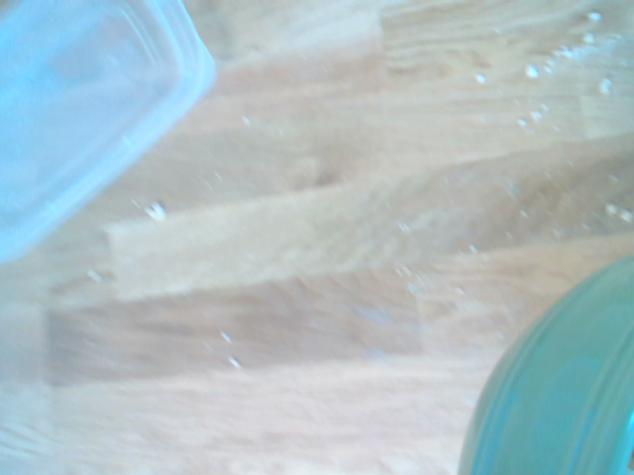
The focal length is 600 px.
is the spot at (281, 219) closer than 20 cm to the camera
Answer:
nope
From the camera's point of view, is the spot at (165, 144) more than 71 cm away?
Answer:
nope
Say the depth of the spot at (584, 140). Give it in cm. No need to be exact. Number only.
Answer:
30
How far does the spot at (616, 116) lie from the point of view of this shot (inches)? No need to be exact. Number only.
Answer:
12
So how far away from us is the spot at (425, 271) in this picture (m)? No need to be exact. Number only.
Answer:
0.32
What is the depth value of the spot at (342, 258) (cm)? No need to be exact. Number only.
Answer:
34
